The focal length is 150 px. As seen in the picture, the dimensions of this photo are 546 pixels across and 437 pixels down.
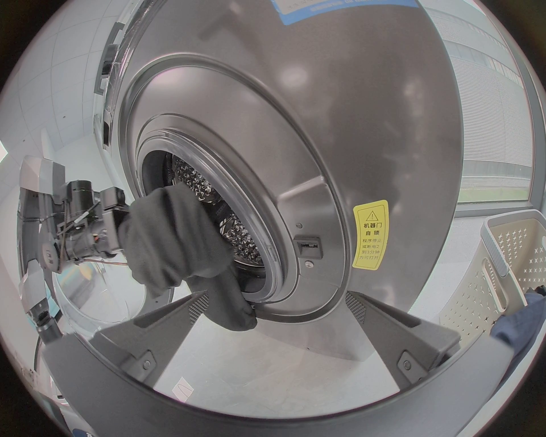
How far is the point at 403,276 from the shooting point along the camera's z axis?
3.26 inches

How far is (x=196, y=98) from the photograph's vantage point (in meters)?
0.085

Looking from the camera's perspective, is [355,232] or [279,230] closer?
[355,232]

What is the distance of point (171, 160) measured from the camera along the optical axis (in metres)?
0.240

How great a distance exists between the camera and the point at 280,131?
0.244ft

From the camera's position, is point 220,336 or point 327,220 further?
point 220,336

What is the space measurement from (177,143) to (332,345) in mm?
421

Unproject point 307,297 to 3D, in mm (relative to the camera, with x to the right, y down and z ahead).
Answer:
(42, 97, 165)

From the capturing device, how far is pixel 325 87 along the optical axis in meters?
0.050

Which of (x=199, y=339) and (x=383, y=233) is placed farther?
(x=199, y=339)

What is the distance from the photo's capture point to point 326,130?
6.2cm

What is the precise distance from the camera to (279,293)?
0.630 feet

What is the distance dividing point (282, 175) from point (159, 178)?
288mm

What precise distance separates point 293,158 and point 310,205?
3.2 cm

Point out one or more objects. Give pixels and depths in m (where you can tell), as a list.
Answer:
- yellow sticker (370,234): 0.079 m
- blue garment (521,330)

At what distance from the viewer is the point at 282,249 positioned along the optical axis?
0.444ft

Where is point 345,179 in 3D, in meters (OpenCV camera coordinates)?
(0.037, -0.020, 0.071)

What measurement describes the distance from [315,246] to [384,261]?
0.052 m
